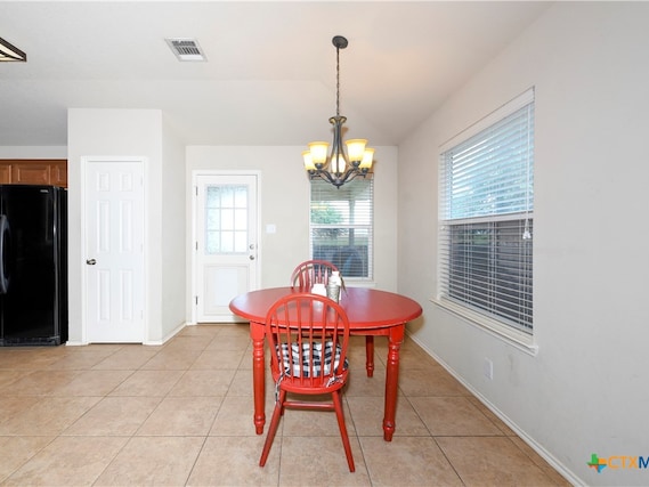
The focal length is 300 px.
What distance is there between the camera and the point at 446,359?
273 centimetres

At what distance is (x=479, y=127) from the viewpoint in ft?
7.44

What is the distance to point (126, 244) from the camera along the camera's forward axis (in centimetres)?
325

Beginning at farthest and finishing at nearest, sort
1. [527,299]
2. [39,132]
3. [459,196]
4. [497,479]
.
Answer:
[39,132]
[459,196]
[527,299]
[497,479]

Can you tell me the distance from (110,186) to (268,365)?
2561 mm

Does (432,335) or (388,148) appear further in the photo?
(388,148)

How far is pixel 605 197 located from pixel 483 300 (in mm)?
1137

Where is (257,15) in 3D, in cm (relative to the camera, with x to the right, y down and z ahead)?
(-42, -143, 188)

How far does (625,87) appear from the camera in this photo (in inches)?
49.1

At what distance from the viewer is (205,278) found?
4.14 metres

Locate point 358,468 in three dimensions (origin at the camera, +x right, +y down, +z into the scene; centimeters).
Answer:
(17, 116, 155)

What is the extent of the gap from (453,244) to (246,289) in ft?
8.92

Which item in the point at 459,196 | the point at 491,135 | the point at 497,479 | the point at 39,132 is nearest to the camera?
the point at 497,479

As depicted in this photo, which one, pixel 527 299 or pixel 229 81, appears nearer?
pixel 527 299

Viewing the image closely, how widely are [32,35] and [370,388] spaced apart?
3582mm

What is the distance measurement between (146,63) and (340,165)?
1.83 metres

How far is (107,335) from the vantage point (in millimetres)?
3241

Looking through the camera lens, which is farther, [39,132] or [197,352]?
[39,132]

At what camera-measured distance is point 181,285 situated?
12.9ft

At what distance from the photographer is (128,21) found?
1.94 meters

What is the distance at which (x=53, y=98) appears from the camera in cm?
299

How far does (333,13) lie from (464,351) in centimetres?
258

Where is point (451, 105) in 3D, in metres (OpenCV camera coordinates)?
(1.12, -1.22, 2.69)
